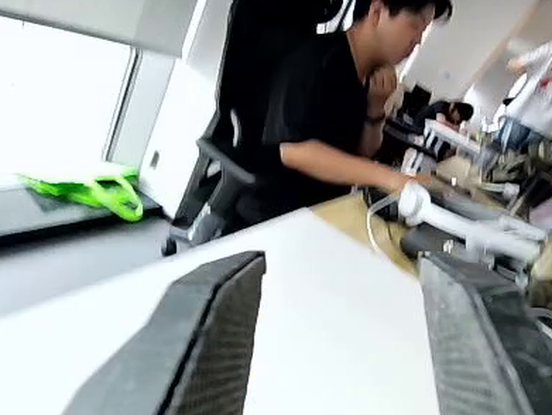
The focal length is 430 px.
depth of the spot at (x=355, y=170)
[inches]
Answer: Around 38.9 in.
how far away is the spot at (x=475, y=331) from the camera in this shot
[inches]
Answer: About 2.4 in.
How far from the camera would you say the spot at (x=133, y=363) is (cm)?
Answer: Roughly 6.2 cm.
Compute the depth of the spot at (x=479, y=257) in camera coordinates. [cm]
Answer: It's 62.9 cm away.
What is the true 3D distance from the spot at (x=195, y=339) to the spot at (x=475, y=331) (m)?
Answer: Roughly 0.043 m.
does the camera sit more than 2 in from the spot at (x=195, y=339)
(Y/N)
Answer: Y
